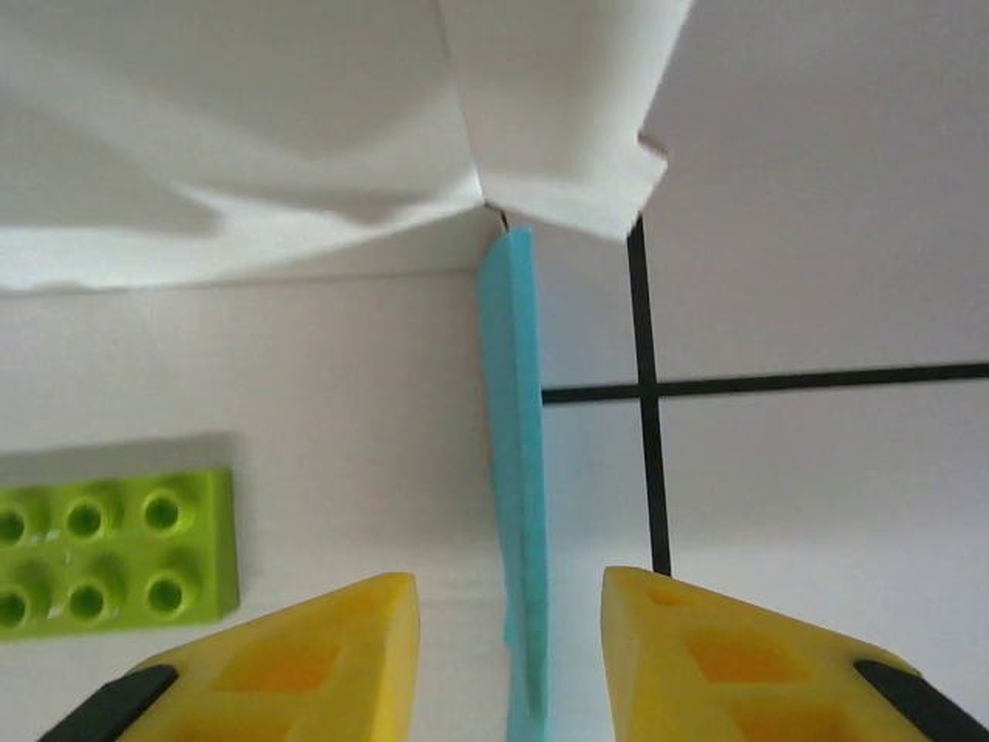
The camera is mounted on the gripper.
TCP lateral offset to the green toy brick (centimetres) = left: 8
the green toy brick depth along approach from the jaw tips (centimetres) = 3
